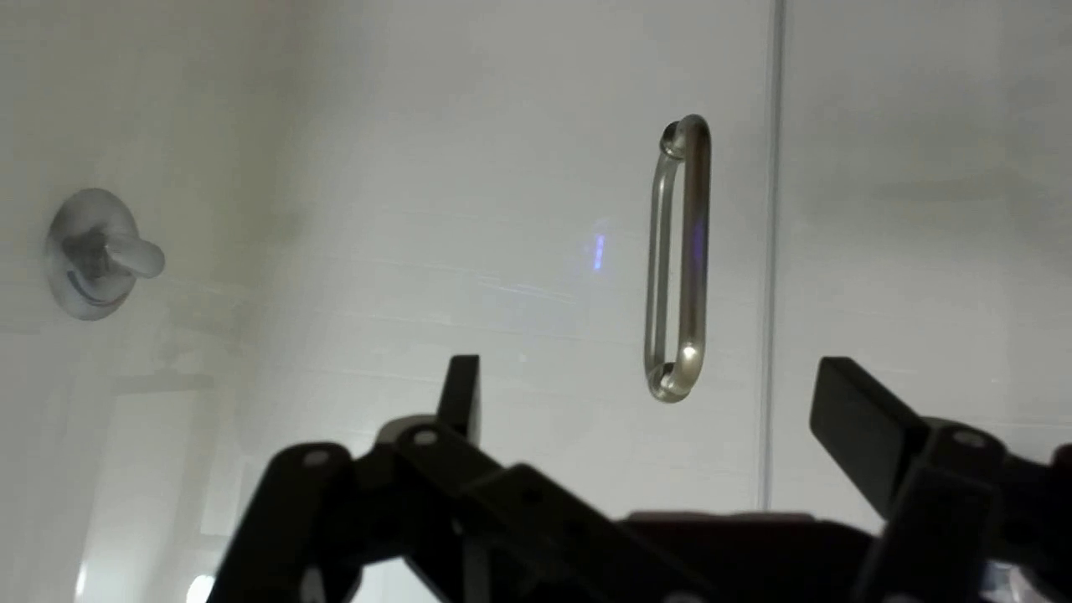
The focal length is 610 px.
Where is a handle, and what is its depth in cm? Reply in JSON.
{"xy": [696, 250], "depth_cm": 44.2}
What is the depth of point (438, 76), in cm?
117.7
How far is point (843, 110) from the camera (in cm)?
115.8
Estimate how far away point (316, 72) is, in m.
1.185
